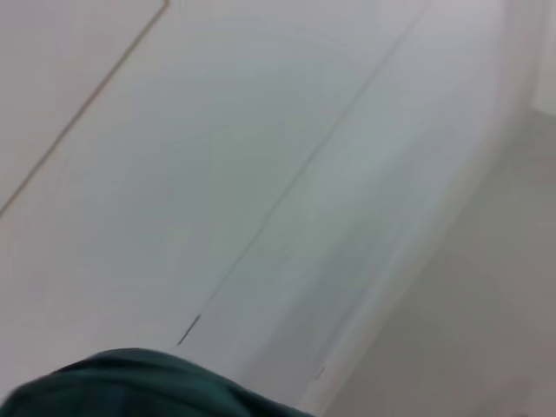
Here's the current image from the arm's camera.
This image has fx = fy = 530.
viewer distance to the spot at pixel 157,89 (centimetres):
47.4
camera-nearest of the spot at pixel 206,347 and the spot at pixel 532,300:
spot at pixel 206,347
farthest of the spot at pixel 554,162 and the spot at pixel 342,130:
spot at pixel 554,162
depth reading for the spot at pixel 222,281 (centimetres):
73.4
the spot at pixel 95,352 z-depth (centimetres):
60.7
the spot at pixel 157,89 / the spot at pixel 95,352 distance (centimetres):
31.6
